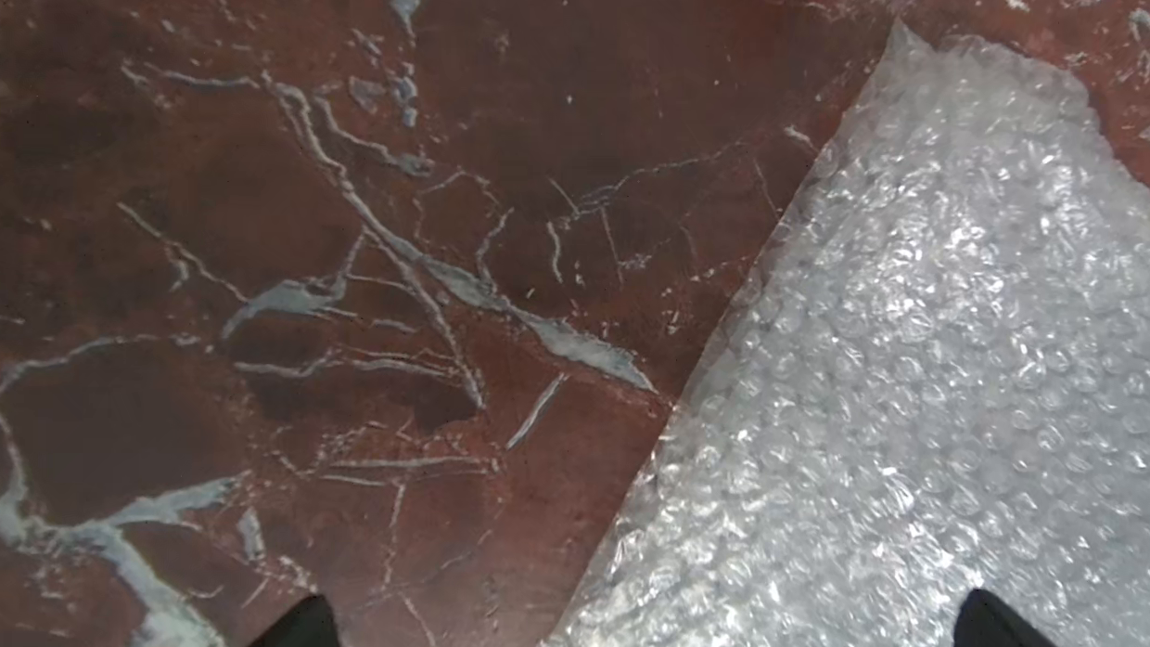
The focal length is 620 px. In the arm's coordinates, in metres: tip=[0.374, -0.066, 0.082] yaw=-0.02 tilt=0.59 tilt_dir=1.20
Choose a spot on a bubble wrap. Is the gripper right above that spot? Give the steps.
Bubble wrap: pixel (1002, 396)
Spot straight below the gripper: (586, 496)
Error right in the picture ~ 0.122 m
Error up in the picture ~ 0.020 m
Picture right, in the arm's axes = (cos(yaw), sin(yaw)) = (cos(-0.02), sin(-0.02)) = (1.000, -0.020)
Picture up, in the arm's axes = (-sin(yaw), cos(yaw)) = (0.020, 1.000)
Move = error right * picture right + error up * picture up = 0.122 * (1.000, -0.020) + 0.020 * (0.020, 1.000) = (0.122, 0.018) m
Target = tip + move = (0.374, -0.066) + (0.122, 0.018) = (0.496, -0.048) m
Distance to move = sqrt(0.122**2 + 0.018**2) = 0.123 m
Lined up (within 0.02 m)? 0.123 >= 0.02, so no
